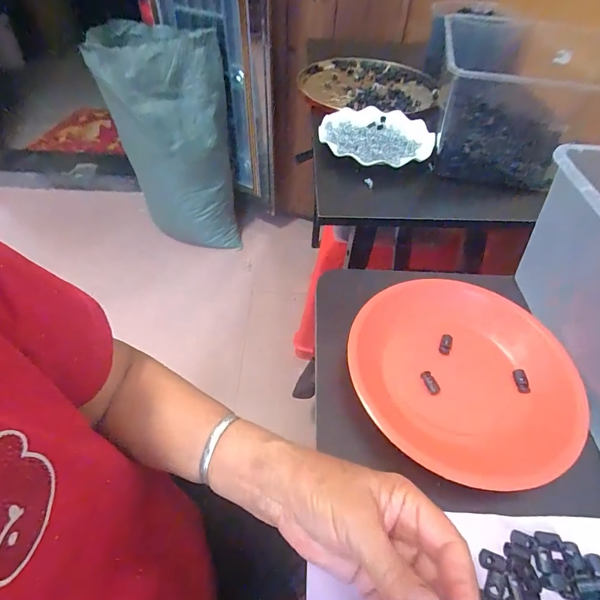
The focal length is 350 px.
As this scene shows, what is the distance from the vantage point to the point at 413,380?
12.56 inches

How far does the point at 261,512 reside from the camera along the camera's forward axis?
0.246m

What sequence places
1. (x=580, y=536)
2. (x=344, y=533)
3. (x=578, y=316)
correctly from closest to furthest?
(x=344, y=533), (x=580, y=536), (x=578, y=316)

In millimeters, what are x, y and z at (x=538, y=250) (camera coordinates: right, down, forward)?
(372, -78, 552)

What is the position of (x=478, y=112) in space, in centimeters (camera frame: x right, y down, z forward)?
(32.1, -33.8, 63.9)

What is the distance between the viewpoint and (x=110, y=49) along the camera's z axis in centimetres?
106.2

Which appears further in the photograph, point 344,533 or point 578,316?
point 578,316

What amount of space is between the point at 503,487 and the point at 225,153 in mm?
1444

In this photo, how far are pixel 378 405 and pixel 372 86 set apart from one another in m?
0.721

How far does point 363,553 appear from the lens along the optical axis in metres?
0.193

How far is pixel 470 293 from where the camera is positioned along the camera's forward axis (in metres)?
0.364

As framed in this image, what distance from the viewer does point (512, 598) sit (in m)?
0.226

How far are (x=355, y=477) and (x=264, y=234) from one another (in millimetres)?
1456

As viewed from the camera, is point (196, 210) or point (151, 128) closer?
point (151, 128)

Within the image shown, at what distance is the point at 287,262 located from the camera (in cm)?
157.3

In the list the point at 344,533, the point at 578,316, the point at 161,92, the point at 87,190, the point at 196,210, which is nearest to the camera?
the point at 344,533

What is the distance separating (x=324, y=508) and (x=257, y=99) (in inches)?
65.00

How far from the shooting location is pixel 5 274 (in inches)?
8.38

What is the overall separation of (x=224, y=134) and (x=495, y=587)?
1.475 m

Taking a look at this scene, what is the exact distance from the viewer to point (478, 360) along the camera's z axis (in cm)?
33.9

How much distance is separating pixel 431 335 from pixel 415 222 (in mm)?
208

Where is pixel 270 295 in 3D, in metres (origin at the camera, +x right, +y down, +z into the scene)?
(-0.132, -0.018, 1.579)

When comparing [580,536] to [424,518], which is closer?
[424,518]
